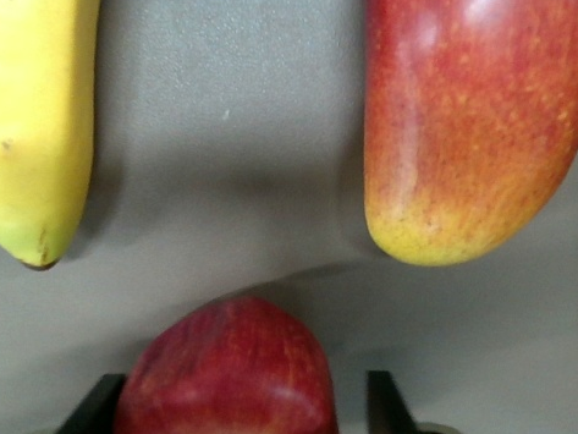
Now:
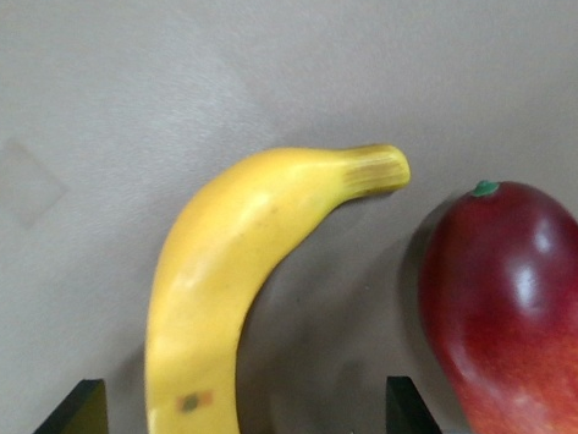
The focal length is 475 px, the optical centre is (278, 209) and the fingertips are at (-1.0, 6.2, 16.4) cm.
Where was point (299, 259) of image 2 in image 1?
out of view
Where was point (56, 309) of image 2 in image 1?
out of view
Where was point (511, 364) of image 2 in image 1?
out of view
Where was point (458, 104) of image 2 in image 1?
out of view
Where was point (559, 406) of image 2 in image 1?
[487, 68]
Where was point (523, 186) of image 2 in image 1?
out of view
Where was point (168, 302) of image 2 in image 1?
out of view
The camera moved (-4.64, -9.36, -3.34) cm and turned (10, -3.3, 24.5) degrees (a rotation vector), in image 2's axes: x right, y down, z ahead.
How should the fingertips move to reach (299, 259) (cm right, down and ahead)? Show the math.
In image 1: out of view, so can't triangulate
Depth by eye ~ 19.3 cm
Right of the camera = (x - centre x) * depth / focal length = (299 - 278) * 19.3 / 475 = 0.9 cm
Down from the camera = (y - centre y) * depth / focal length = (259 - 209) * 19.3 / 475 = 2.0 cm
Offset = (right, down, depth) - fingertips = (0.9, 2.0, 19.3) - (-1.0, 6.2, 16.4) = (1.9, -4.2, 2.9) cm
Between the fingers? no
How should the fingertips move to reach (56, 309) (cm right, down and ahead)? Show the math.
In image 1: out of view, so can't triangulate
Depth by eye ~ 18.6 cm
Right of the camera = (x - centre x) * depth / focal length = (56 - 278) * 18.6 / 475 = -8.7 cm
Down from the camera = (y - centre y) * depth / focal length = (309 - 209) * 18.6 / 475 = 3.9 cm
Offset = (right, down, depth) - fingertips = (-8.7, 3.9, 18.6) - (-1.0, 6.2, 16.4) = (-7.7, -2.3, 2.2) cm
Between the fingers? no
